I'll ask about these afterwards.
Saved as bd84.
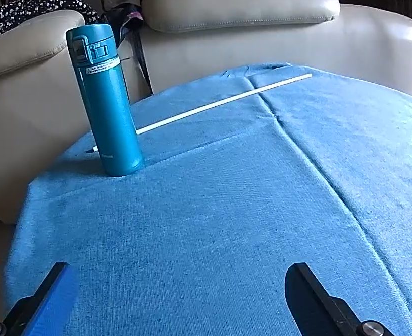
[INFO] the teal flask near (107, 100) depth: 0.383 m
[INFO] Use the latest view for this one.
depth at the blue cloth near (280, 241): 0.323 m
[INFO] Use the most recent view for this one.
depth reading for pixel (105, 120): 0.397 m
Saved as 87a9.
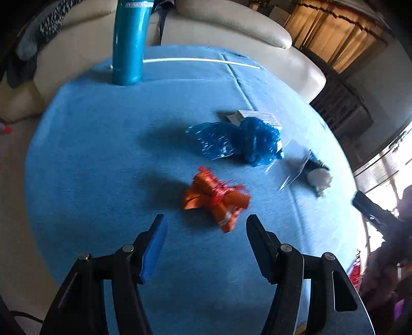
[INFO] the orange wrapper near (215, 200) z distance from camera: 0.160 m
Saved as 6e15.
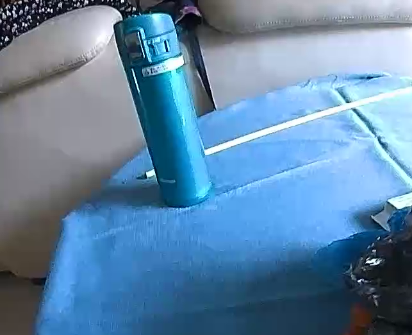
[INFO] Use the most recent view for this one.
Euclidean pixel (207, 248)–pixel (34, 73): 0.619 m
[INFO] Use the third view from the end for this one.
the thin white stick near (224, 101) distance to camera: 0.636 m
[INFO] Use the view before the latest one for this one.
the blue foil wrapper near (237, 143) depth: 0.196 m
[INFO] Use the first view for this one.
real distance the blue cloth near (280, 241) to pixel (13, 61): 0.771 m
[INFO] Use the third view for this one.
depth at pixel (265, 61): 0.785 m
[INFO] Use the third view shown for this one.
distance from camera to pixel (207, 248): 0.386 m
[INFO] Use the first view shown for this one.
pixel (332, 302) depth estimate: 0.085 m
